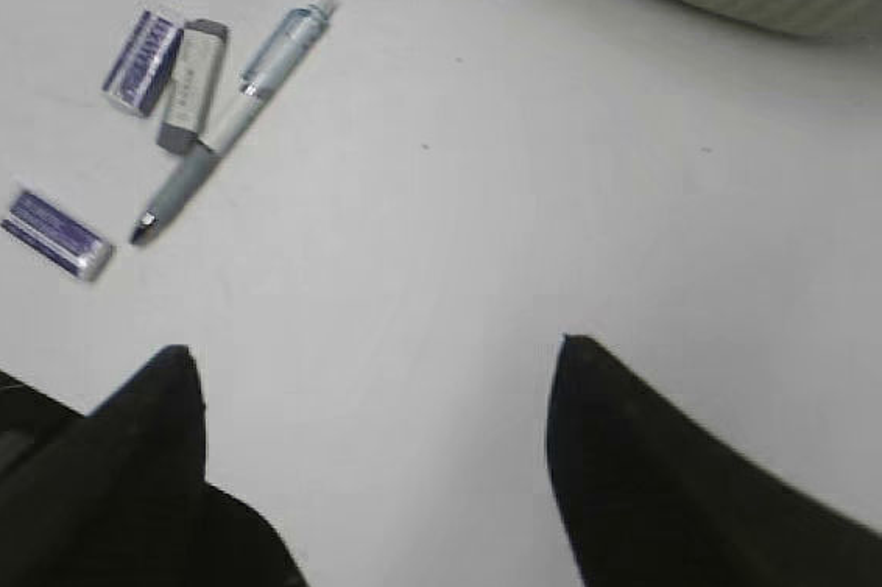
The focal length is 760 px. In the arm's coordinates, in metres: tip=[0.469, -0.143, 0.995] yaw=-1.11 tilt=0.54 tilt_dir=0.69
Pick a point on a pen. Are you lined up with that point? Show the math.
Pen: pixel (232, 122)
Going straight down, the gripper lands at: (434, 346)
Offset right in the image ≈ -0.088 m
Offset up in the image ≈ 0.099 m
Image right, in the arm's axes = (cos(yaw), sin(yaw)) = (cos(-1.11), sin(-1.11)) = (0.445, -0.896)
Image up, in the arm's axes = (-sin(yaw), cos(yaw)) = (0.896, 0.445)
Move = offset right × image right + offset up × image up = -0.088 × (0.445, -0.896) + 0.099 × (0.896, 0.445) = (0.050, 0.123) m
Target = tip + move = (0.469, -0.143) + (0.050, 0.123) = (0.519, -0.020) m
Length of the move = √(0.050² + 0.123²) = 0.133 m
Lined up (within 0.02 m)? 0.133 ≥ 0.02, so no
